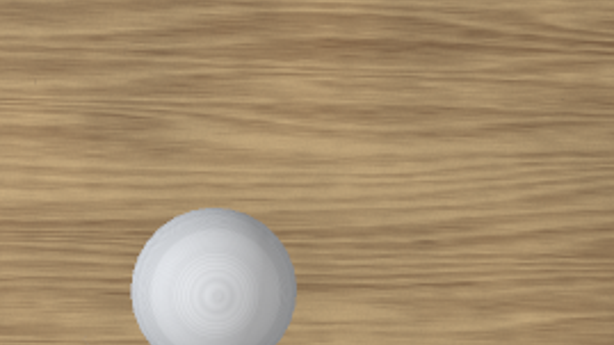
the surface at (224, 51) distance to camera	0.319m
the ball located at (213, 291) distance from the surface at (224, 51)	0.087m
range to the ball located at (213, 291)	0.268m
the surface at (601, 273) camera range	0.331m
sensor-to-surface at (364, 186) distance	0.323m
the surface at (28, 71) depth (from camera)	0.312m
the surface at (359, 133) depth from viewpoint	0.323m
